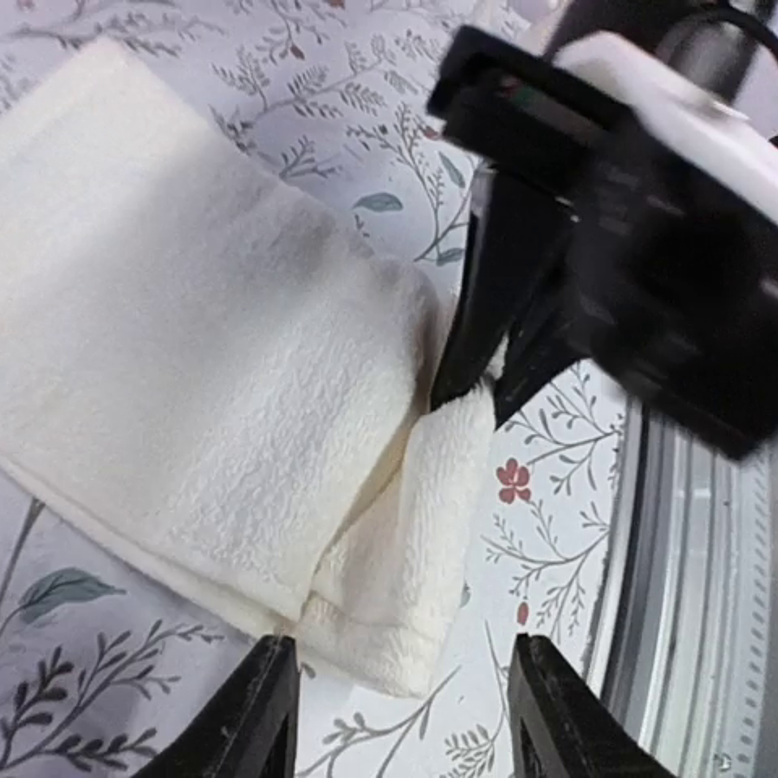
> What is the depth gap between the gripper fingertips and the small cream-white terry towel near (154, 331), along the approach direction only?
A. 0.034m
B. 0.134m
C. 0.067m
C
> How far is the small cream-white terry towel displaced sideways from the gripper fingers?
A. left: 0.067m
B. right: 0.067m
A
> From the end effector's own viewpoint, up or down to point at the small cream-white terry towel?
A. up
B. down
A
